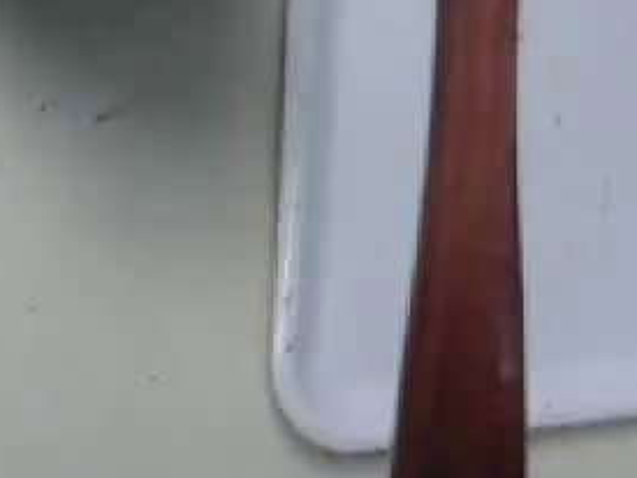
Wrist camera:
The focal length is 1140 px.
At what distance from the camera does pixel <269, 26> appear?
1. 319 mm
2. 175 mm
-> 1
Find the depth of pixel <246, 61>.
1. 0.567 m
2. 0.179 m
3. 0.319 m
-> 3
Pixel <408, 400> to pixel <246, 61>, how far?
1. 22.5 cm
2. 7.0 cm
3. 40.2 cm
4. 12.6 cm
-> 1
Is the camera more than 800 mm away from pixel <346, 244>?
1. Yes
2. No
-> 2
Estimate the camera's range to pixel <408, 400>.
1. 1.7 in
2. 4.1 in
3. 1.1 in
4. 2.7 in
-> 2
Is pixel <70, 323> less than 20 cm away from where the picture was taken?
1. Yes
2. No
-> 2
